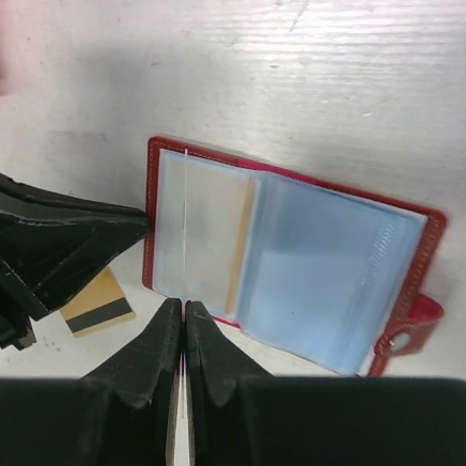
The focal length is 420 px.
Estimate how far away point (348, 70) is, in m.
0.179
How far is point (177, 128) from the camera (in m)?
0.234
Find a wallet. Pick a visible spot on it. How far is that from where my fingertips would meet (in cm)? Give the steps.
Where the fingertips would meet: pixel (183, 308), depth ≈ 14.9 cm
Wallet: pixel (308, 262), depth ≈ 21.5 cm
Forward = object depth − fingertip depth = 21.5 − 14.9 = 6.6 cm
Right of the fingertips ≈ 6.3 cm
Down from the fingertips ≈ -1.5 cm
Total distance = √(forward² + right² + down²) = √(6.6² + 6.3² + (-1.5)²) = 9.2 cm
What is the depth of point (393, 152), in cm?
18.2
